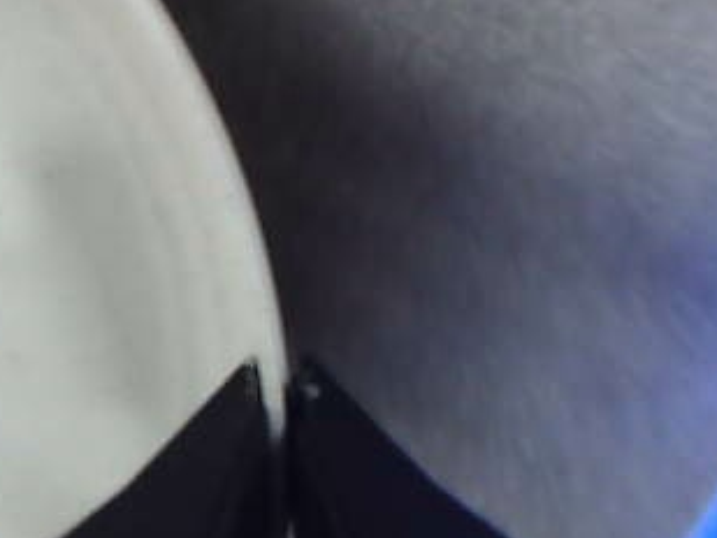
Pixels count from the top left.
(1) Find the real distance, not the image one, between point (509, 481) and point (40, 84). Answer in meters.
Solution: 0.100 m
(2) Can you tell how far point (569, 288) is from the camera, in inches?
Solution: Roughly 6.9 in from the viewpoint.
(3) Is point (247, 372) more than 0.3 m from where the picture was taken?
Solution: no
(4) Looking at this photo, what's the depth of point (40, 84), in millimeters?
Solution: About 159 mm from the camera.
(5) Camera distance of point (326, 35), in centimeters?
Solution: 17.4 cm from the camera.
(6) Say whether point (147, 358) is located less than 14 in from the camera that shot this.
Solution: yes
